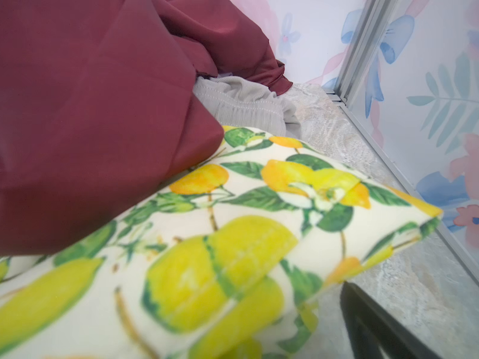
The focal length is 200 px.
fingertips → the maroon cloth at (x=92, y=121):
9 cm
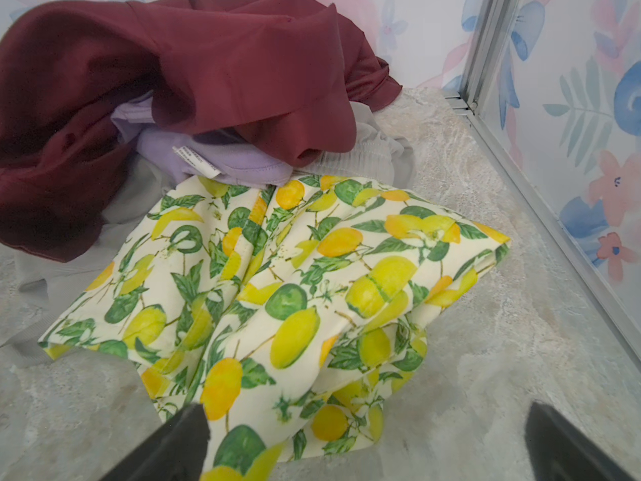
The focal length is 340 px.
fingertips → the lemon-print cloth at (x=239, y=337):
7 cm
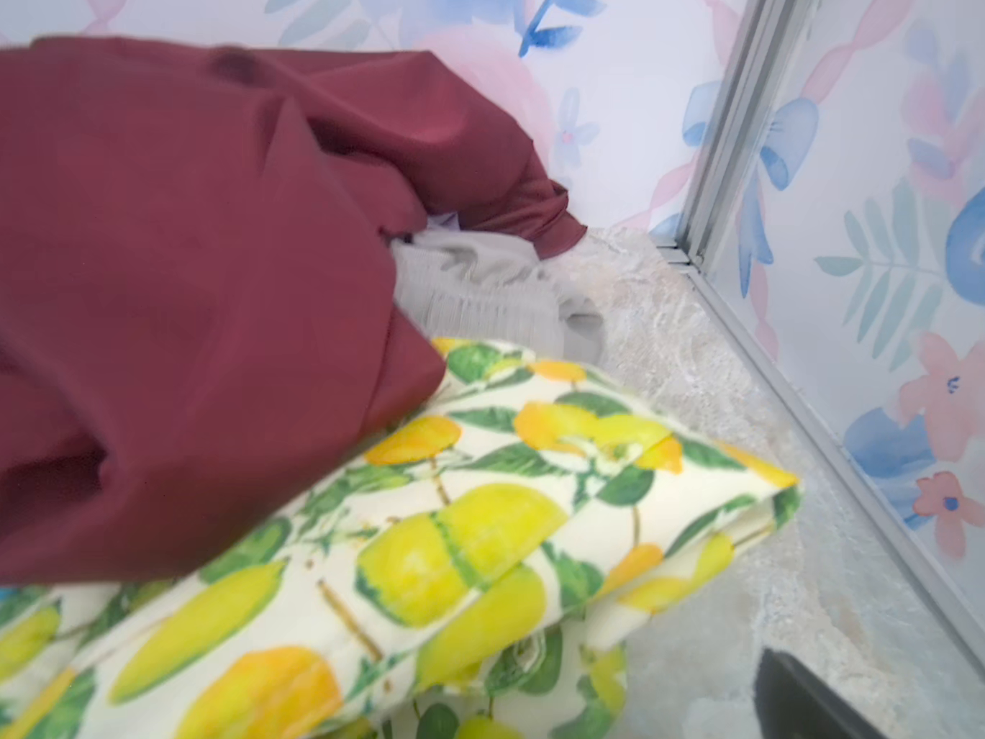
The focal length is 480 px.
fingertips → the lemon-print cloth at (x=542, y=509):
3 cm
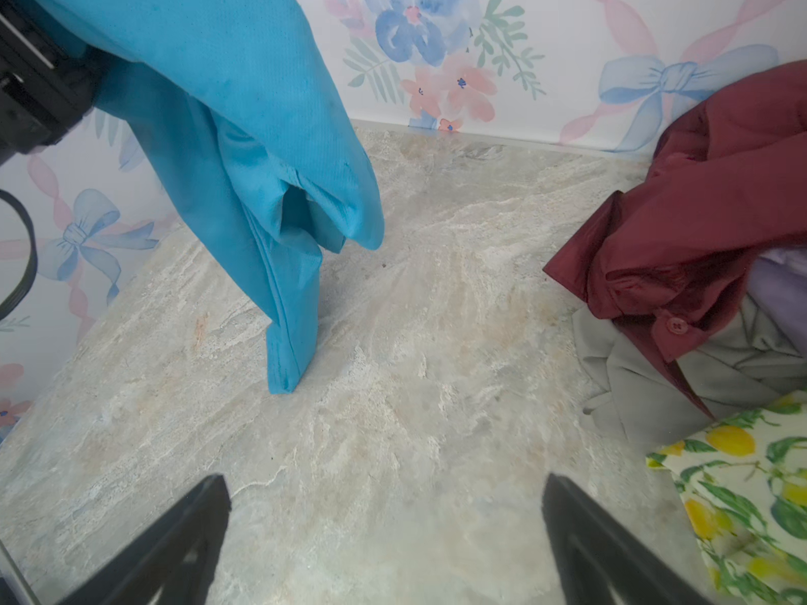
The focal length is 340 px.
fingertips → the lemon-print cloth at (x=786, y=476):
27 cm
